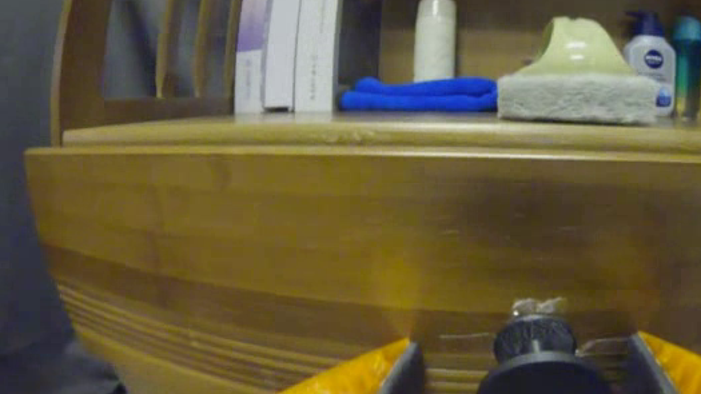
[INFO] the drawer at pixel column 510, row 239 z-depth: 5 inches
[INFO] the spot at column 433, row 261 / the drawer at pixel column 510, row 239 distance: 1 inch
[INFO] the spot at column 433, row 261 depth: 6 inches
